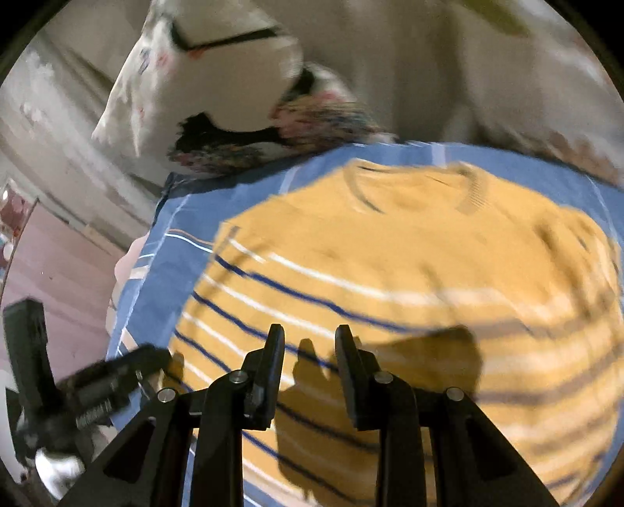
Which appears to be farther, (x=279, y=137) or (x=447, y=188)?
(x=279, y=137)

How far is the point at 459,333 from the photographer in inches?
5.06

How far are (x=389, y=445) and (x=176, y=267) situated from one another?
342mm

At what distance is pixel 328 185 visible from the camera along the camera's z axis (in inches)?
9.18

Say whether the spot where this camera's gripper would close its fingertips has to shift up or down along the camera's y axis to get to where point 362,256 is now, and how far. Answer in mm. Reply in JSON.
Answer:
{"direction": "up", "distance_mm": 43}

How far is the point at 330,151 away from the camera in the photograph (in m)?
0.289

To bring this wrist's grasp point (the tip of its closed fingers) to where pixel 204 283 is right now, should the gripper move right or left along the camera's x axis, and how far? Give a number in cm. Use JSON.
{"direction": "left", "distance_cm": 10.5}

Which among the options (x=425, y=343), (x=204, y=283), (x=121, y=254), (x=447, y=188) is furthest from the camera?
(x=121, y=254)

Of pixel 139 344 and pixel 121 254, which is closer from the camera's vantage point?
pixel 139 344

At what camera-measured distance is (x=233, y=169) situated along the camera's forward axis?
33.9 centimetres

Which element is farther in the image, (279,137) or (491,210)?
(279,137)

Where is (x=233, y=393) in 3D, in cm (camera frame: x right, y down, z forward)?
(-2.5, 4.2, 6.9)

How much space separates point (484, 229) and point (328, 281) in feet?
0.426

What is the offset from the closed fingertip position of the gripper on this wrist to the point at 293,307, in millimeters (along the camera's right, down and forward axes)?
(-13, -4, 55)

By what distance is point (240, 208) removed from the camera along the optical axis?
30.7 cm

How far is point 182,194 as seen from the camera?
414mm

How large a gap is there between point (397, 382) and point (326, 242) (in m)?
0.140

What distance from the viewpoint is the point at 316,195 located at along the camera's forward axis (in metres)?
0.230

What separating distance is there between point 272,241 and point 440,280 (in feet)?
0.494

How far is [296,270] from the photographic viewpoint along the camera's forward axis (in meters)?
0.197

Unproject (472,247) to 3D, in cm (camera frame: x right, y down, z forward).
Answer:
(11.8, -1.3, 14.3)

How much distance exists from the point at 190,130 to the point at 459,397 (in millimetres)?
340

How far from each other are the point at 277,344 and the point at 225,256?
0.158 metres

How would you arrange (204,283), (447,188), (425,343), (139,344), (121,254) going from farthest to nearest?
(121,254) > (139,344) > (204,283) > (447,188) > (425,343)

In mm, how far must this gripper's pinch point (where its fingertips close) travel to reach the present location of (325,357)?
41

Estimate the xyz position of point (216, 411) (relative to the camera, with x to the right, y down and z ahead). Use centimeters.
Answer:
(-2.8, 4.4, 5.9)

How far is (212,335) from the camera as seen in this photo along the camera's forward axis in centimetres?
20.3
